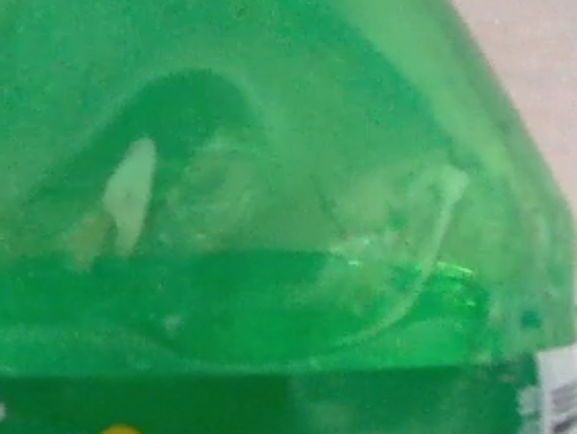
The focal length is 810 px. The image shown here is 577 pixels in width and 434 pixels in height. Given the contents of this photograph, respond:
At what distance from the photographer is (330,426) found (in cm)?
5.2

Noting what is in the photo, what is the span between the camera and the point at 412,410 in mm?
54

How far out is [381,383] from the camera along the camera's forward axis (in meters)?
0.054

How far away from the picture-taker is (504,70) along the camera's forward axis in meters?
0.123

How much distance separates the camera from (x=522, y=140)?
122mm

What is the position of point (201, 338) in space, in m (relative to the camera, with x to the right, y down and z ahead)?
(-0.006, 0.008, 0.053)

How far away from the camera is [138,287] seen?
5.4 centimetres

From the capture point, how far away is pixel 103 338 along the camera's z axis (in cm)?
5.2

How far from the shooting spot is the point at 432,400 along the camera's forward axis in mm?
55

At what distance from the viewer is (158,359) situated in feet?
0.173
